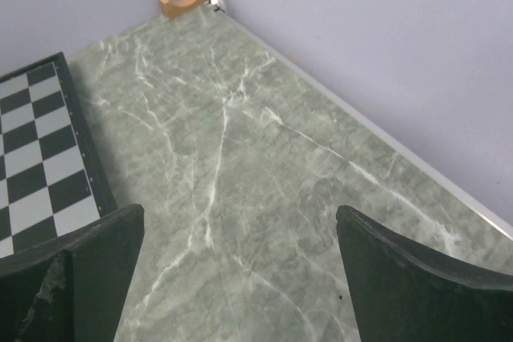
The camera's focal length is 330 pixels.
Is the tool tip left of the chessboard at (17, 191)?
No.
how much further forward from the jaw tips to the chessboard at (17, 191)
About 0.098 m.
